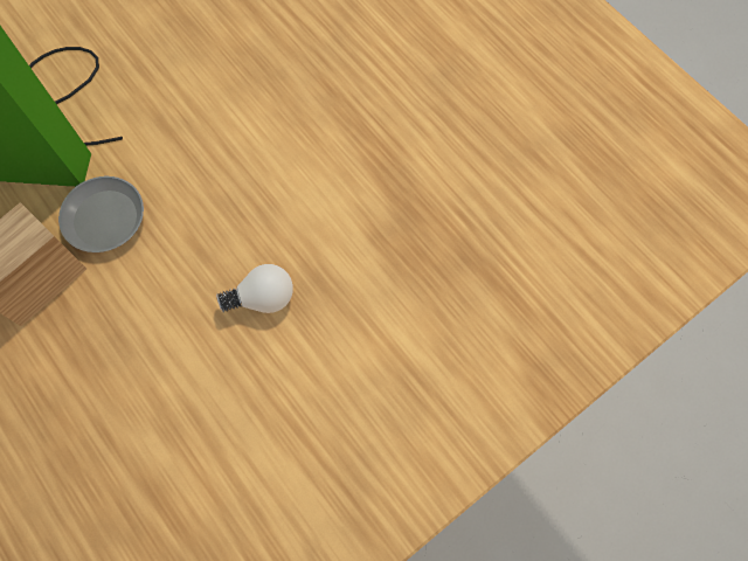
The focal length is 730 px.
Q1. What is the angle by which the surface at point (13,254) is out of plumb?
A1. 90°.

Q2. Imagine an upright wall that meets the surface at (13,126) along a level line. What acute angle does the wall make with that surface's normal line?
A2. 90°.

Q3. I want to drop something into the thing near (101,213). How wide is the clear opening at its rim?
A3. 6.6 cm.

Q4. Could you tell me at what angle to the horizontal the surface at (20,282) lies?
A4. 90°.

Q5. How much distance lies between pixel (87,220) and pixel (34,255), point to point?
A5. 8.2 cm.

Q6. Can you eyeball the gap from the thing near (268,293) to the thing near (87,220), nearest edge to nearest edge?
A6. 9.0 cm.

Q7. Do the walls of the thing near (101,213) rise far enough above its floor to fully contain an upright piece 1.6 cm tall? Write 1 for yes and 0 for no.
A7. 0

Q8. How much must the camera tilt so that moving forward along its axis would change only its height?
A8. 21°.

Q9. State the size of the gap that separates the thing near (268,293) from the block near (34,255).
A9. 11.5 cm.

